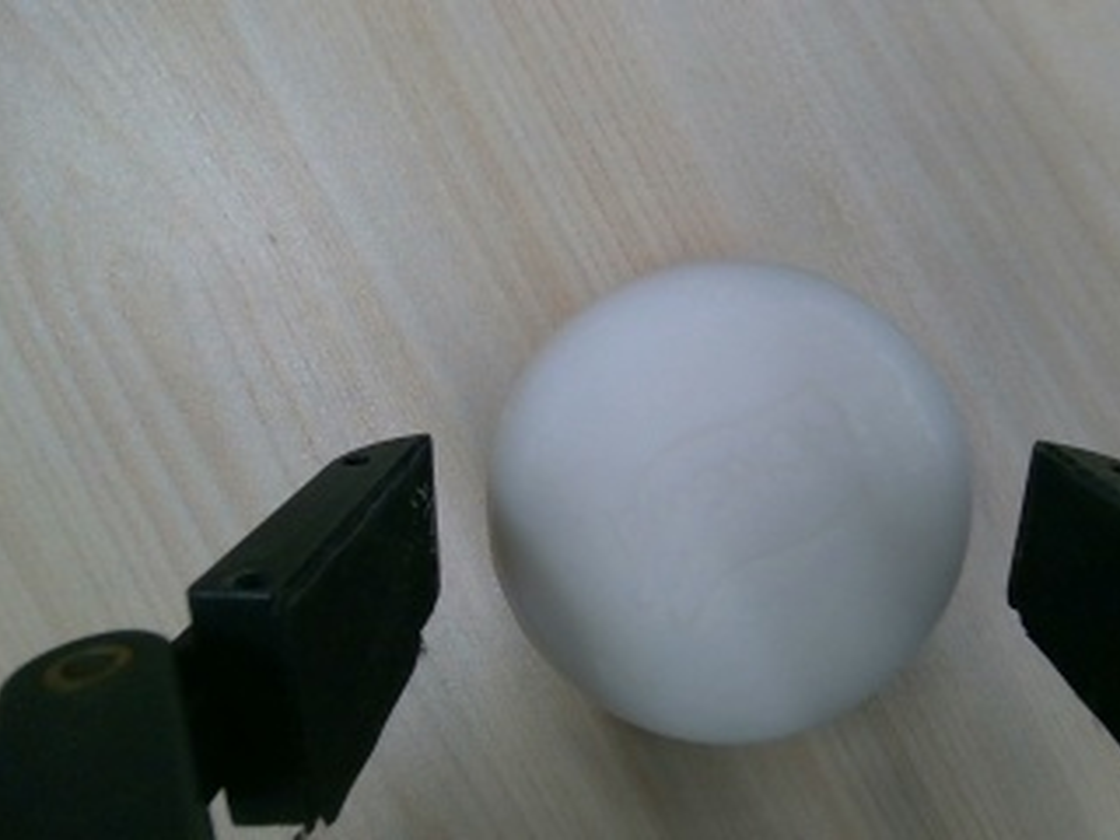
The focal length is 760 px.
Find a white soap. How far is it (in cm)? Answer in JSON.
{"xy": [729, 498], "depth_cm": 9.7}
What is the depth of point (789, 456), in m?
0.097
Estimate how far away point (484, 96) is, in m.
0.128
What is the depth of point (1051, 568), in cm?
8.5
